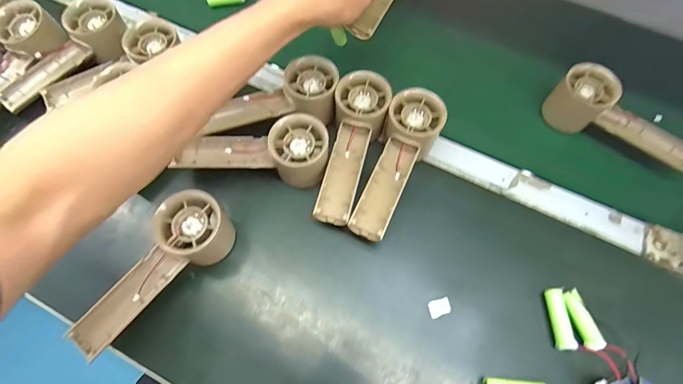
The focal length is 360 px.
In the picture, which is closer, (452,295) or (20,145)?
(20,145)

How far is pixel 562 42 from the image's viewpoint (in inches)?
28.29

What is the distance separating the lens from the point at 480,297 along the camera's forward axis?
342 mm

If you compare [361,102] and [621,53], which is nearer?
[361,102]

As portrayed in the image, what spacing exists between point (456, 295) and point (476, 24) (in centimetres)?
64.3

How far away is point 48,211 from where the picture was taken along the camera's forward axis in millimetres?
205

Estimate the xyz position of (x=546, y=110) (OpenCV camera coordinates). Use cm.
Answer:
(24.6, -9.7, 42.8)

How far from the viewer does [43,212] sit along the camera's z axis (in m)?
0.20

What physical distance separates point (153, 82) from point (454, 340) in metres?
0.32

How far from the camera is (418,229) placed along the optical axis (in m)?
0.36

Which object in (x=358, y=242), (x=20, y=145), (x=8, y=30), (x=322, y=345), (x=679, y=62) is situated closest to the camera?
(x=20, y=145)

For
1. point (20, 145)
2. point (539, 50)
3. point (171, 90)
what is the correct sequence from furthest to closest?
1. point (539, 50)
2. point (171, 90)
3. point (20, 145)

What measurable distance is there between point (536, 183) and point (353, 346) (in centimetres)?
26.0

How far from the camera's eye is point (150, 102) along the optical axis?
243 mm

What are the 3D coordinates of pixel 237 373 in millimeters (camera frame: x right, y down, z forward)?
(-90, 157, 308)

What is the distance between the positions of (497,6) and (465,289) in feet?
2.11

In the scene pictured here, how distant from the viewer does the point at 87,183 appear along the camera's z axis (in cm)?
21.9

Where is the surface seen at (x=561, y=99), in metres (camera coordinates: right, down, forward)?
(0.251, -0.106, 0.407)

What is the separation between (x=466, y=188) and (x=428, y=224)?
0.06 meters

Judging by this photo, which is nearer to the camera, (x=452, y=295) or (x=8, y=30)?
(x=452, y=295)

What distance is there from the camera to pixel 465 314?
13.12 inches

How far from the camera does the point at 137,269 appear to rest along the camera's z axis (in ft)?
1.03
